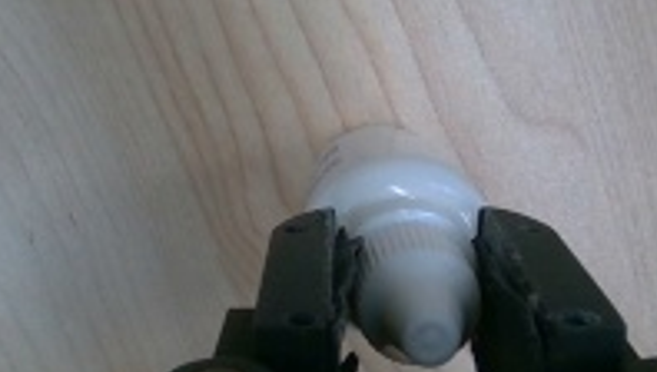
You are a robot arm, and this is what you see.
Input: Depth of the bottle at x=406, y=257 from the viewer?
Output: From the lens, the bottle at x=406, y=257 is about 0.097 m away.
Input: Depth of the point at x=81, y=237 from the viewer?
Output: From the lens, the point at x=81, y=237 is about 0.162 m away.
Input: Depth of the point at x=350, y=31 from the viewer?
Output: From the lens, the point at x=350, y=31 is about 0.155 m away.
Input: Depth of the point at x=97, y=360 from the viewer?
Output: From the lens, the point at x=97, y=360 is about 0.168 m away.
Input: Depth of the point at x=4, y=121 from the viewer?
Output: From the lens, the point at x=4, y=121 is about 0.157 m away.
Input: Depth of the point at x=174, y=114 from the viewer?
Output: From the lens, the point at x=174, y=114 is about 0.157 m away.
